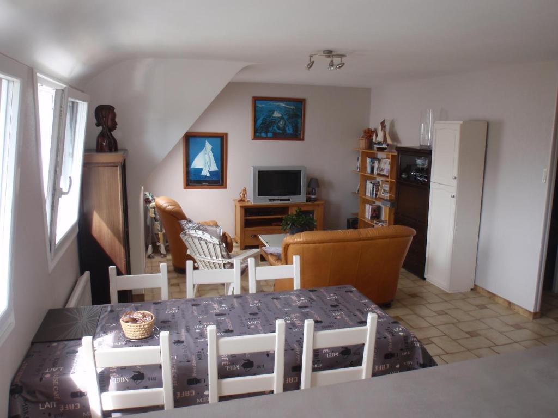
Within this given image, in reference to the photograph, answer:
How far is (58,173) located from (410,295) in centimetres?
375

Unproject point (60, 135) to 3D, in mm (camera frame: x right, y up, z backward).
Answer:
(-1245, 420, -2650)

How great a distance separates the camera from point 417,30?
2.75 metres

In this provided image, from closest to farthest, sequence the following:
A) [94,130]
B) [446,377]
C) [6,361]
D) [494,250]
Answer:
[446,377], [6,361], [94,130], [494,250]

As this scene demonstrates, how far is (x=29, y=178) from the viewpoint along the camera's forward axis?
2242 mm

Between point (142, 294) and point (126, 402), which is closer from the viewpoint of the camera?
point (126, 402)

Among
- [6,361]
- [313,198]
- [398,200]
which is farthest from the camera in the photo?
[313,198]

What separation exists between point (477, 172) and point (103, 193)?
3745 mm

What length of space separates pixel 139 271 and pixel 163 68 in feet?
6.54

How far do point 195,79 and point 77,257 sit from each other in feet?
6.54

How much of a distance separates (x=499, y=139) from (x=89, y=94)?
4.01 meters

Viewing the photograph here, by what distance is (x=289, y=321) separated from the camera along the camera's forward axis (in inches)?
98.0

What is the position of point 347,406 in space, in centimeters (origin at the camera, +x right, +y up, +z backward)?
(12, -36, -85)

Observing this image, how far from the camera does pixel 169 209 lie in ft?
16.9

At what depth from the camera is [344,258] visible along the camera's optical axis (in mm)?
4117

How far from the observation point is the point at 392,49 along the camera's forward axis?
11.6ft

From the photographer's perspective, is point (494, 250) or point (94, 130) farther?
point (494, 250)

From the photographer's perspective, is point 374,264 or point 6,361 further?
point 374,264

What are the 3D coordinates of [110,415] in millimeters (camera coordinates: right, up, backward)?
(-735, -905, -2037)

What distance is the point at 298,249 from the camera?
3.97 metres

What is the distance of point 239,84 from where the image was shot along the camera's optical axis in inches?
268

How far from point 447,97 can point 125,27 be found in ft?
13.4

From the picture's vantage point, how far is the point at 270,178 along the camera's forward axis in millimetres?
6930
